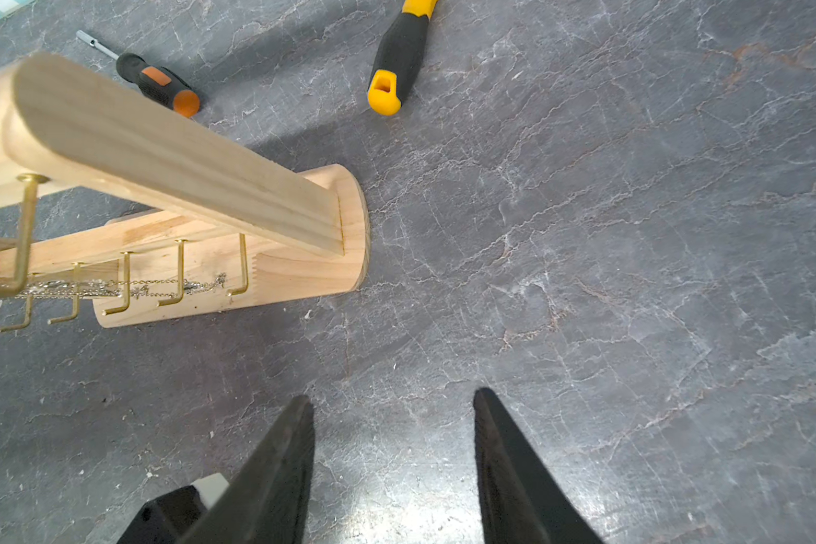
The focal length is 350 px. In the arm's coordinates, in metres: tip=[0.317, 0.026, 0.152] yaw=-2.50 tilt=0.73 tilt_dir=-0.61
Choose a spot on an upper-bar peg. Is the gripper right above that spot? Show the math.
Upper-bar peg: at (28, 209)
Where the gripper would land: (452, 357)
Error right in the picture ≈ -0.104 m
Error up in the picture ≈ 0.054 m
Picture right, in the arm's axes = (cos(yaw), sin(yaw)) = (cos(-2.50), sin(-2.50)) = (-0.801, -0.598)
Picture up, in the arm's axes = (-sin(yaw), cos(yaw)) = (0.598, -0.801)
Move = error right · picture right + error up · picture up = -0.104 · (-0.801, -0.598) + 0.054 · (0.598, -0.801) = (0.116, 0.019) m
Target = tip + move = (0.317, 0.026) + (0.116, 0.019) = (0.433, 0.045) m
Distance to move = √(0.116² + 0.019²) = 0.118 m
Lined up (within 0.02 m)? 0.118 ≥ 0.02, so no
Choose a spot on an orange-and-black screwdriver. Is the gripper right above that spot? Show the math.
Orange-and-black screwdriver: at (160, 84)
Where the gripper would land: (452, 357)
Error right in the picture ≈ -0.241 m
Error up in the picture ≈ 0.202 m
Picture right, in the arm's axes = (cos(yaw), sin(yaw)) = (cos(-2.50), sin(-2.50)) = (-0.801, -0.598)
Picture up, in the arm's axes = (-sin(yaw), cos(yaw)) = (0.598, -0.801)
Move = error right · picture right + error up · picture up = -0.241 · (-0.801, -0.598) + 0.202 · (0.598, -0.801) = (0.314, -0.018) m
Target = tip + move = (0.317, 0.026) + (0.314, -0.018) = (0.631, 0.008) m
Distance to move = √(0.314² + (-0.018)²) = 0.315 m
Lined up (within 0.02 m)? 0.315 ≥ 0.02, so no
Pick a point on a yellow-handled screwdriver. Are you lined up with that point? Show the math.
Yellow-handled screwdriver: at (404, 41)
Where the gripper would land: (452, 357)
Error right in the picture ≈ -0.024 m
Error up in the picture ≈ 0.203 m
Picture right, in the arm's axes = (cos(yaw), sin(yaw)) = (cos(-2.50), sin(-2.50)) = (-0.801, -0.598)
Picture up, in the arm's axes = (-sin(yaw), cos(yaw)) = (0.598, -0.801)
Move = error right · picture right + error up · picture up = -0.024 · (-0.801, -0.598) + 0.203 · (0.598, -0.801) = (0.141, -0.148) m
Target = tip + move = (0.317, 0.026) + (0.141, -0.148) = (0.458, -0.122) m
Distance to move = √(0.141² + (-0.148)²) = 0.204 m
Lined up (within 0.02 m)? 0.204 ≥ 0.02, so no
